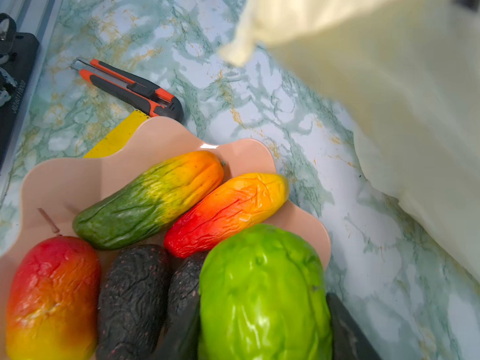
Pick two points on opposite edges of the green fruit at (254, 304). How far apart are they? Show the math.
Actual size ≈ 4.4 cm
Edges: (200, 304), (327, 304)
Size in the image = 327 - 200 = 127 px
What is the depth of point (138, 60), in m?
0.319
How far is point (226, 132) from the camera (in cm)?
29.2
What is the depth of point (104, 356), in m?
0.147
